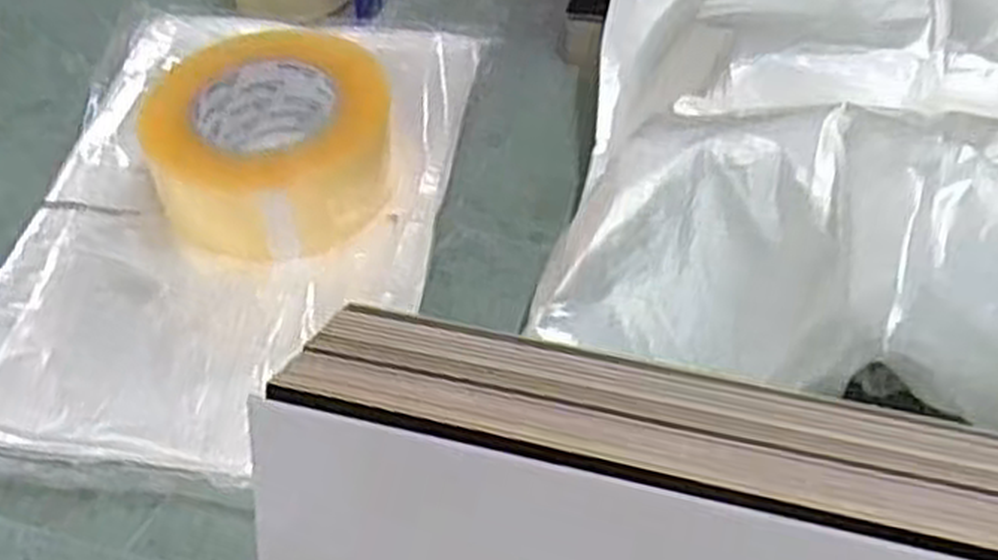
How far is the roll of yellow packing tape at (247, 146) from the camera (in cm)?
54.6
